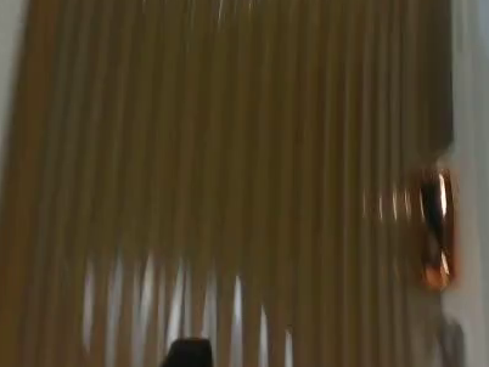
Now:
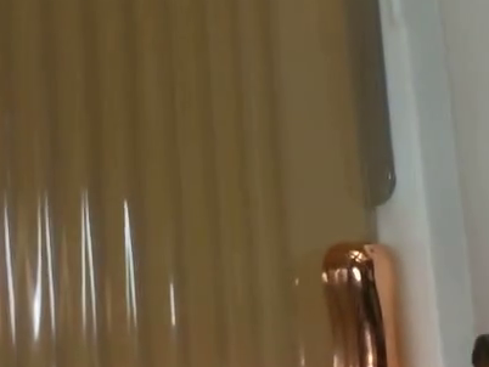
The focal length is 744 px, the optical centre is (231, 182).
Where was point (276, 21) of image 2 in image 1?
[397, 64]
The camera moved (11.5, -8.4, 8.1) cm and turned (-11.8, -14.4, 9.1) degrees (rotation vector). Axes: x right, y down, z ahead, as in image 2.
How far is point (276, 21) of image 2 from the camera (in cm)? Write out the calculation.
Same point in image 1: (397, 64)
Lens distortion: small
With the camera's turn undone = (397, 64) rotated by (11.8, 14.4, -9.1) degrees = (589, -167)
Disparity in x = 589 - 276 = 313 px
Pixels from centre = 589 - 231 = 358 px
Depth = (focal length * move right - pixels from centre * move ahead) / disparity = (744 * 11.5 - 358 * 8.1) / 313 = (8556 - 2899.8) / 313 = 5656.2 / 313 = 18.1 cm
